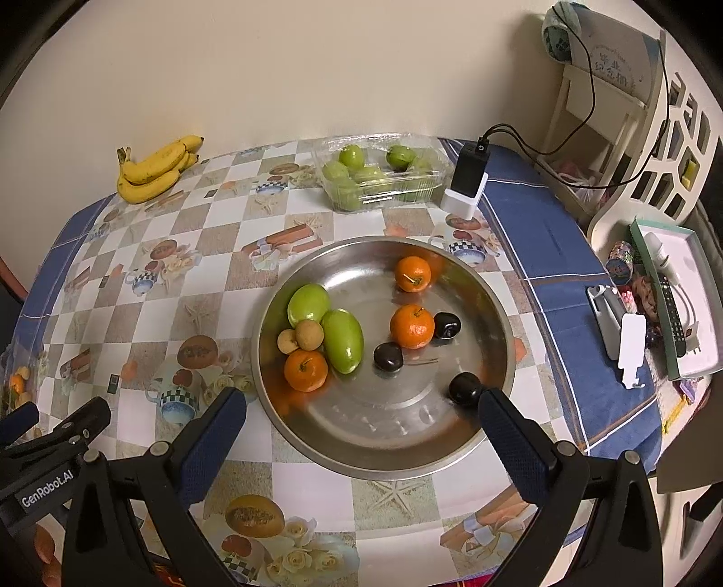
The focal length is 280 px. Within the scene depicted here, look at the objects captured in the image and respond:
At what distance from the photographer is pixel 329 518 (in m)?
0.175

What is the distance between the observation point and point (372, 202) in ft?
1.148

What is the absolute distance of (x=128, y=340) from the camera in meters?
0.261

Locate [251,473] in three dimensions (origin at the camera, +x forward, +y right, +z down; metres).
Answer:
(0.197, -0.094, 0.141)

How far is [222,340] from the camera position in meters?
0.265

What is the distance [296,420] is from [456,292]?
200 mm

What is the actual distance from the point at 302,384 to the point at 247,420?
0.218 feet

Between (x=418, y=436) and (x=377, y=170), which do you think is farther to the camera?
(x=377, y=170)

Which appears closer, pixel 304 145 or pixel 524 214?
pixel 524 214

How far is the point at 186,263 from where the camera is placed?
320 millimetres

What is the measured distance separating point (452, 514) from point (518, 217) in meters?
0.408

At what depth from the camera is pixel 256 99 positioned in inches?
15.84

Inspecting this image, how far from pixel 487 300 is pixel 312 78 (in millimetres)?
501

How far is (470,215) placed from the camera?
0.354m

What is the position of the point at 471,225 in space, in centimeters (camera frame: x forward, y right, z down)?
(35.3, 15.6, -11.9)

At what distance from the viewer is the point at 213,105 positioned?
390 millimetres

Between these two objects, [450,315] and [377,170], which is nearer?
[450,315]

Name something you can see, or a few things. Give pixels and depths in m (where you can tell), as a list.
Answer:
- clear fruit tray (384, 174)
- steel bowl (499, 316): 0.241 m
- dark plum (464, 389): 0.221 m
